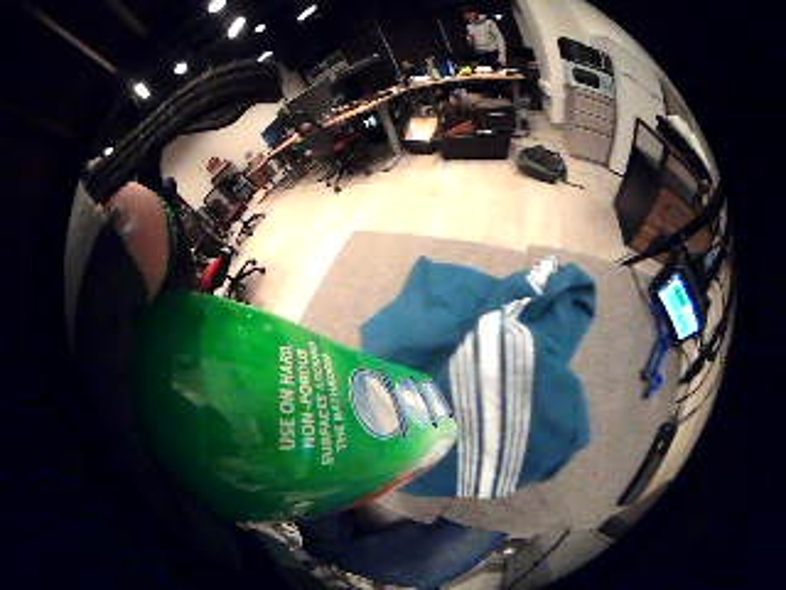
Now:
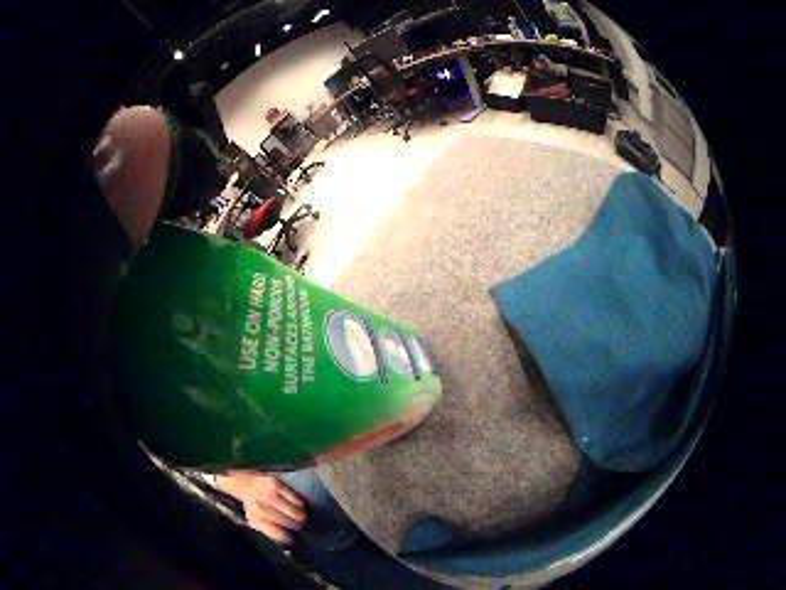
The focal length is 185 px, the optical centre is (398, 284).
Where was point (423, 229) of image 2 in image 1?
[332, 301]
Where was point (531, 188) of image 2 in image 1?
[382, 271]
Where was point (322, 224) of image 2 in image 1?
[269, 280]
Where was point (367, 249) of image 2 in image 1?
[306, 314]
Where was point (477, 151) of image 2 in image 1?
[361, 245]
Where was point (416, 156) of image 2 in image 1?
[346, 208]
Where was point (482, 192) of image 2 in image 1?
[359, 277]
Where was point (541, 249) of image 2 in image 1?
[380, 305]
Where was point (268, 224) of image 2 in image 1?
[218, 282]
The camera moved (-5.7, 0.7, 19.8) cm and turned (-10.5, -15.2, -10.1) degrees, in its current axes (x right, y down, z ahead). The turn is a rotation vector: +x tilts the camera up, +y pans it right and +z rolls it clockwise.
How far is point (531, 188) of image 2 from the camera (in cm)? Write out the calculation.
Same point in image 1: (382, 271)
Lens distortion: too large to triangulate
Depth by eye ≈ 14.1 cm
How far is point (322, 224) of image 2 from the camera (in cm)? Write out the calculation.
Same point in image 1: (269, 280)
Lens distortion: too large to triangulate
Depth by eye ≈ 152.5 cm
